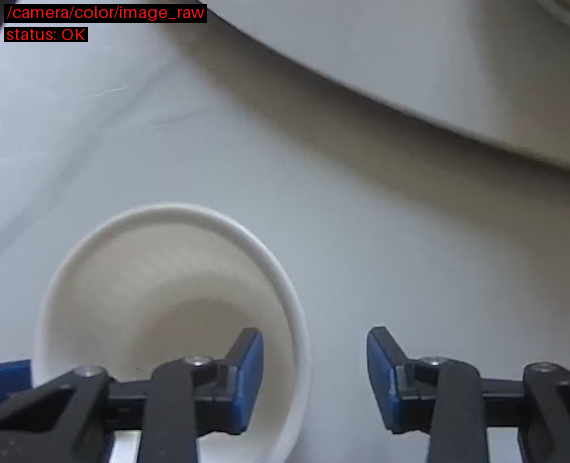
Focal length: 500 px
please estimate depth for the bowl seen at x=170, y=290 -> 0.213 m.
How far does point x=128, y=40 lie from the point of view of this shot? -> 0.285 m.
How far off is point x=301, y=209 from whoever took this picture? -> 0.221 m.
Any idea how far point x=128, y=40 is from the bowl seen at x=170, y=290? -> 0.168 m.
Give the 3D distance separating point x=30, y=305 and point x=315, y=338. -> 0.162 m.
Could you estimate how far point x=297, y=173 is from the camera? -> 0.226 m.
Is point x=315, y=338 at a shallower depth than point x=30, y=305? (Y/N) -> Y.
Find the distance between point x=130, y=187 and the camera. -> 0.252 m.
